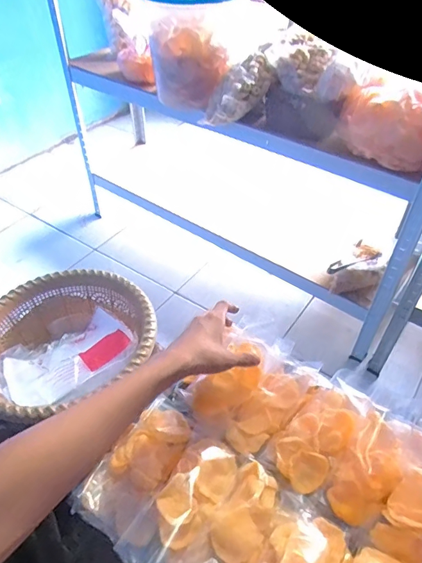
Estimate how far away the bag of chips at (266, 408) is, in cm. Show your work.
Edges: (303, 366), (238, 452)
Actual size: about 16.4 cm
Apparent size = sqrt((303 - 238)^2 + (452 - 366)^2) = 108 px
Focal length: about 420 px
Distance from the camera = focal length * actual size / apparent size = 420 * 16.4 / 108 = 63.8 cm
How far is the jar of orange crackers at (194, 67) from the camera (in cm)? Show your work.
Edges: (189, 13), (189, 109)
Actual size: about 24.6 cm
Apparent size = 109 - 13 = 96 px
Distance from the camera = focal length * actual size / apparent size = 420 * 24.6 / 96 = 107.6 cm
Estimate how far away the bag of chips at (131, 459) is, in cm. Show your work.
Edges: (187, 401), (85, 520)
Actual size: about 21.9 cm
Apparent size = sqrt((187 - 85)^2 + (520 - 401)^2) = 157 px
Distance from the camera = focal length * actual size / apparent size = 420 * 21.9 / 157 = 58.6 cm
